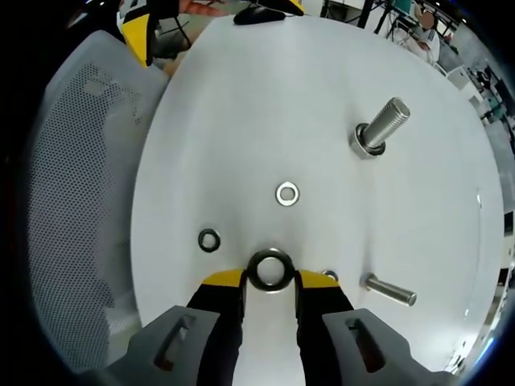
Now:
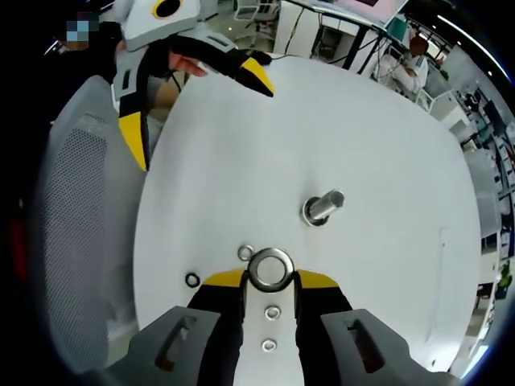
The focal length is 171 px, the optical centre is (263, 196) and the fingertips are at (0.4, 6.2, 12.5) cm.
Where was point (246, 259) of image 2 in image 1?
[285, 204]
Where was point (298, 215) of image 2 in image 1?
[349, 144]
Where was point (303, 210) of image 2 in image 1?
[355, 136]
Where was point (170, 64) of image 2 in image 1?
[181, 7]
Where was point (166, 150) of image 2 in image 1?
[175, 97]
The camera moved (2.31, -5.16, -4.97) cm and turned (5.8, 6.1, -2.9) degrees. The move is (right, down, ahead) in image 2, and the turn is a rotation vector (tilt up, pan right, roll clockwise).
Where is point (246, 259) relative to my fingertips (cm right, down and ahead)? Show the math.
In image 1: (285, 204)
Lens distortion: too large to triangulate
Estimated depth ≈ 18.3 cm
Right of the camera ≈ -2.0 cm
Down from the camera ≈ 7.1 cm
Offset = (right, down, depth) − fingertips = (-2.0, 7.1, 18.3) − (0.4, 6.2, 12.5) = (-2.4, 0.9, 5.8) cm
Between the fingers? no
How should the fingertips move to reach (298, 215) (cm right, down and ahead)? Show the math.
In image 1: (349, 144)
Lens distortion: too large to triangulate
Estimated depth ≈ 20.4 cm
Right of the camera = (x − centre x) × depth / focal length = (298 − 263) × 20.4 / 171 = 4.2 cm
Down from the camera = (y − centre y) × depth / focal length = (215 − 196) × 20.4 / 171 = 2.3 cm
Offset = (right, down, depth) − fingertips = (4.2, 2.3, 20.4) − (0.4, 6.2, 12.5) = (3.8, -3.9, 7.9) cm
Between the fingers? no
